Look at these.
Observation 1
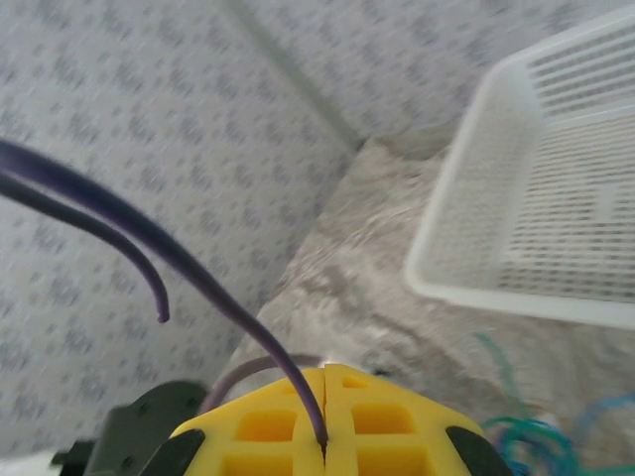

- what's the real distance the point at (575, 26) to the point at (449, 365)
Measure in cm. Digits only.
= 43.1
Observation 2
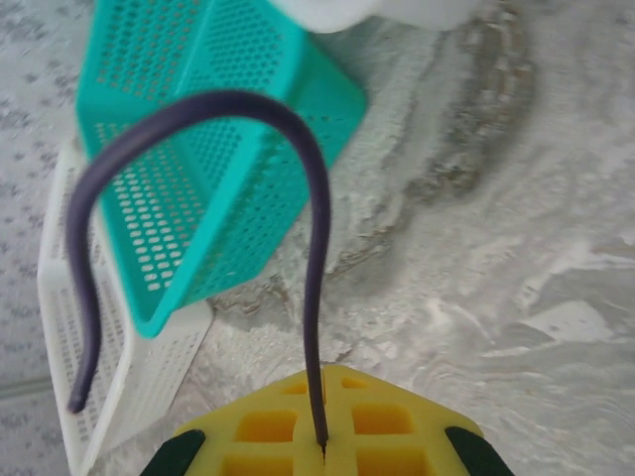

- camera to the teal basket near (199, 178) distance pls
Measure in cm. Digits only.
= 43.5
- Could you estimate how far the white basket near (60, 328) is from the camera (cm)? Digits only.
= 54.4
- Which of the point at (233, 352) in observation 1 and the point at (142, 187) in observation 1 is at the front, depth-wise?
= point at (142, 187) in observation 1
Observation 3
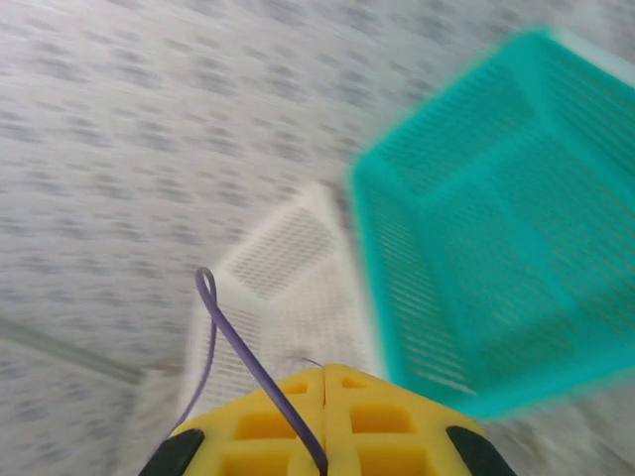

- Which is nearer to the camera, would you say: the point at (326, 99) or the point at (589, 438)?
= point at (589, 438)
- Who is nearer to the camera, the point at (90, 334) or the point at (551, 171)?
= point at (551, 171)
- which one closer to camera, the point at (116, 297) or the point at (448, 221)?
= point at (448, 221)
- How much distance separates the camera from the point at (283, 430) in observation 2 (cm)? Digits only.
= 7.3
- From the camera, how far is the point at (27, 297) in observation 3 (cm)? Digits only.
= 71.1
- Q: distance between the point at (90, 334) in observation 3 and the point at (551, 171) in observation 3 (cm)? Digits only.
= 86.3
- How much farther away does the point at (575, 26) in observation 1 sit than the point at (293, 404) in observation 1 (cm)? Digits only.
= 39.0
